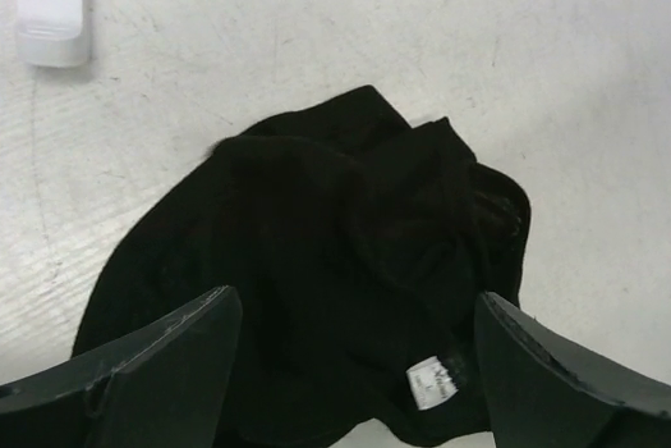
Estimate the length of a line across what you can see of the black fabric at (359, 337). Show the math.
Physical size ≈ 21.7 cm
Endpoints: (196, 170), (456, 436)
Apparent size = √((456 - 196)² + (436 - 170)²) = 372 px
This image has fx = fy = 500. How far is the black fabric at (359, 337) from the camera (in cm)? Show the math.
Depth = focal length · physical size / apparent size = 500 · 21.7 / 372 = 29.2 cm
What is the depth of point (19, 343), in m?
0.249
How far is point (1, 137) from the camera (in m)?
0.253
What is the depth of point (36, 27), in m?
0.242
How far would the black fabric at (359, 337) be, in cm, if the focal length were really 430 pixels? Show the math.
Depth = focal length · physical size / apparent size = 430 · 21.7 / 372 = 25.1 cm
